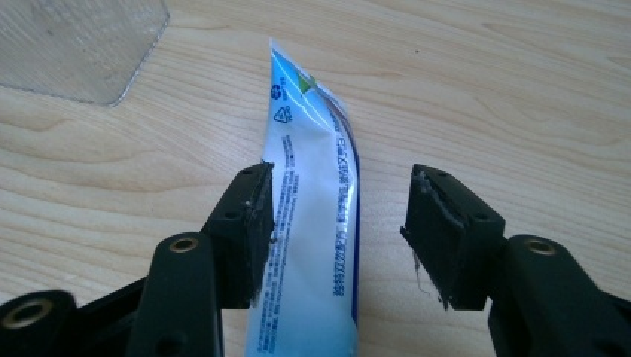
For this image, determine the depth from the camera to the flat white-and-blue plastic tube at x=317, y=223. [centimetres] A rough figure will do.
12 cm or so.
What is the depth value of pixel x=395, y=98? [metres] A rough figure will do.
That's 0.18 m.
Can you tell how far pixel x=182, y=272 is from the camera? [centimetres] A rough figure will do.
Depth: 6 cm.
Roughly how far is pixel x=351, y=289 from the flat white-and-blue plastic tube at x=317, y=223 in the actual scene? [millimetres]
Straight line: 26 mm.
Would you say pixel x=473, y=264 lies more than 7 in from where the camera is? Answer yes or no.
No
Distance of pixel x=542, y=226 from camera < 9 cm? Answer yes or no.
No
